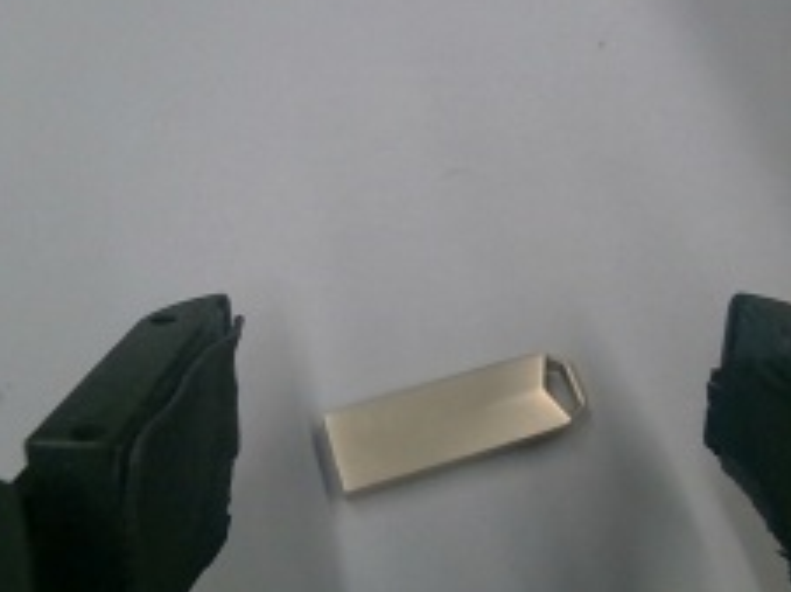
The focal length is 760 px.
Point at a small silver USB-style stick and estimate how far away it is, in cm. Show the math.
Pixel: (456, 422)
Edges: (324, 458), (575, 381)
Apparent span = √((575 − 324)² + (458 − 381)²) = 263 px
True span ≈ 4.1 cm
Depth = focal length × true span / apparent span = 760 × 4.1 / 263 = 11.8 cm
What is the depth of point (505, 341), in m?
0.12
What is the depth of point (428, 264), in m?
0.13
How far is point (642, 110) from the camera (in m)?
0.15
